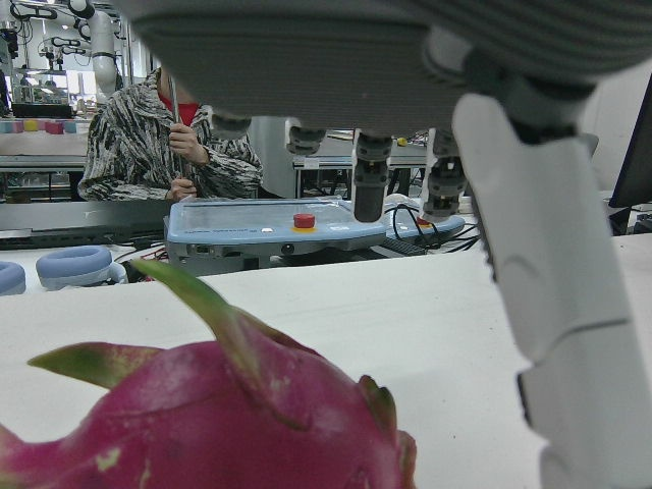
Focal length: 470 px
(1) State how much farther from the camera the person at x=162, y=144 is than the point at x=161, y=464. In millimetres, please. Digits only.
Solution: 1177
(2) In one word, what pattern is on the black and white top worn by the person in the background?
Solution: Streaked
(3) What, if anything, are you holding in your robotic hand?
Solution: You are not holding anything.
(4) Say whether the point at x=572, y=167 is located less than 150 mm from the camera that shot this. Answer yes or no.
Solution: Yes
(5) Out of the dragon fruit at x=213, y=428 and the point at x=219, y=235, which one is the farther away?
Solution: point at x=219, y=235
(6) the point at x=412, y=44 further than 60 mm from cam
Answer yes or no.
Solution: Yes
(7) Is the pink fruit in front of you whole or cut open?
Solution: It looks whole
